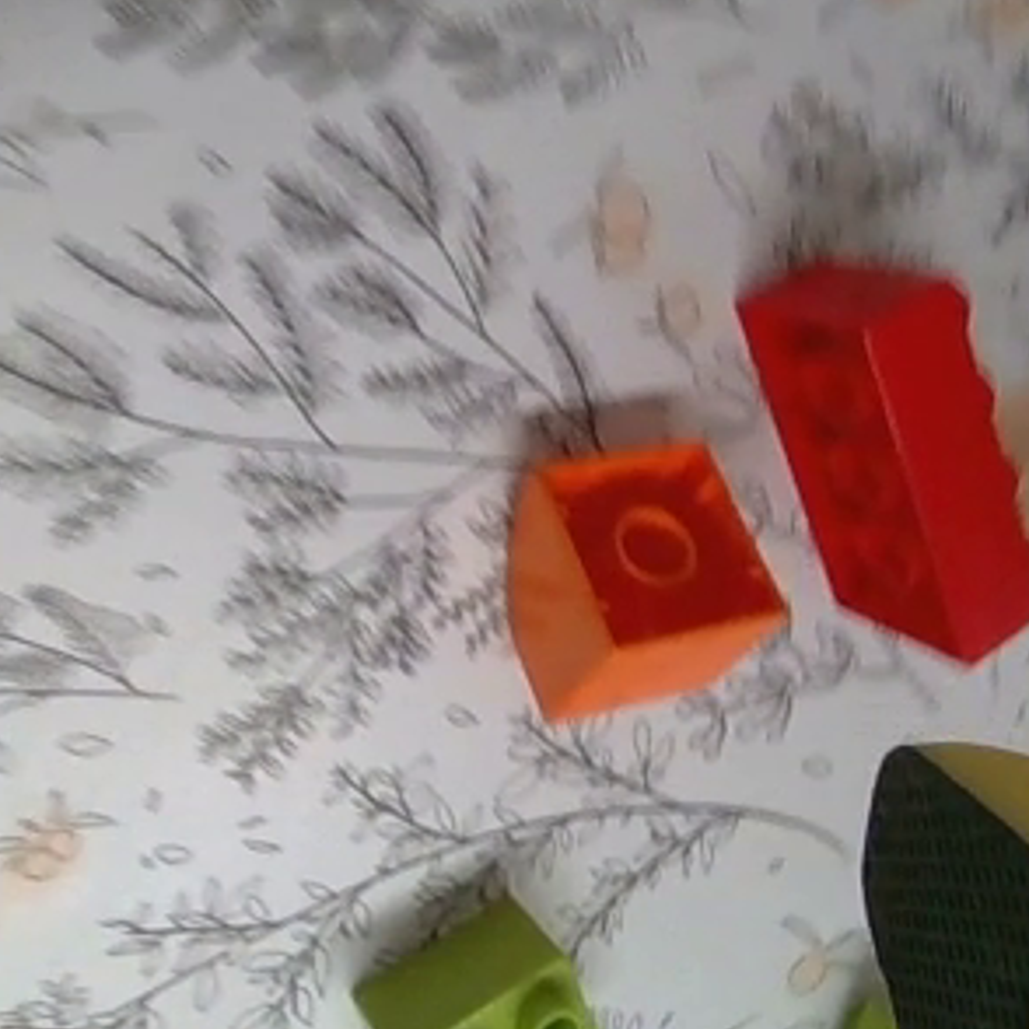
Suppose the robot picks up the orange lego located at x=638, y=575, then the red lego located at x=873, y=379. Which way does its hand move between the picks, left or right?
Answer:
Right.
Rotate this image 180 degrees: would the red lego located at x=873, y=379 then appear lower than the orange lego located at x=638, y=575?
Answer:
Yes.
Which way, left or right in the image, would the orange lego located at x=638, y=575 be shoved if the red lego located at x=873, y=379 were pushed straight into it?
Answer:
Left.
